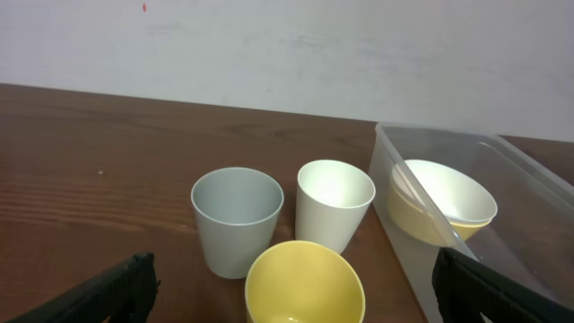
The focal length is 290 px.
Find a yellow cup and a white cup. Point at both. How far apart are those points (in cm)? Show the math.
Yellow cup: at (303, 287), depth: about 22.6 cm
White cup: at (335, 189), depth: about 32.2 cm
Offset in the image plane: about 7.8 cm
Depth offset = 32.2 - 22.6 = 9.6 cm
Distance = sqrt(offset in the image plane^2 + depth offset^2) = sqrt(7.8^2 + 9.6^2) = 12.4 cm
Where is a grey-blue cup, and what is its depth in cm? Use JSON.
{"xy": [236, 193], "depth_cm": 28.8}
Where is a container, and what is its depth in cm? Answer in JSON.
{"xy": [523, 245], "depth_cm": 34.4}
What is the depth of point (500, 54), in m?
0.554
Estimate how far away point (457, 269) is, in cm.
7.3
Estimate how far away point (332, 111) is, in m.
0.609
